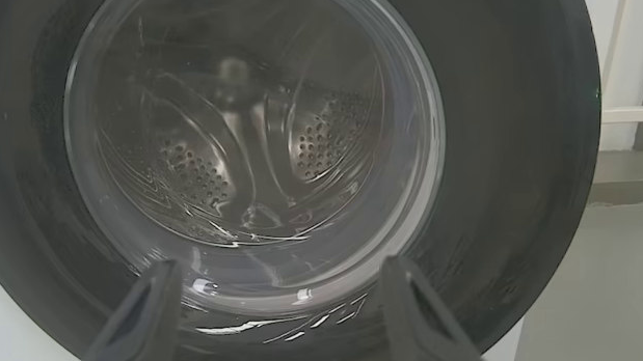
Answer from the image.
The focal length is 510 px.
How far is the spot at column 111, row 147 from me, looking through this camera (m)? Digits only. 0.439
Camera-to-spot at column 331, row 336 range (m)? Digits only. 0.473
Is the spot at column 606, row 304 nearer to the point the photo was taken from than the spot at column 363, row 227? no
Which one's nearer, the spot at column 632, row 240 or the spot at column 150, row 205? spot at column 150, row 205
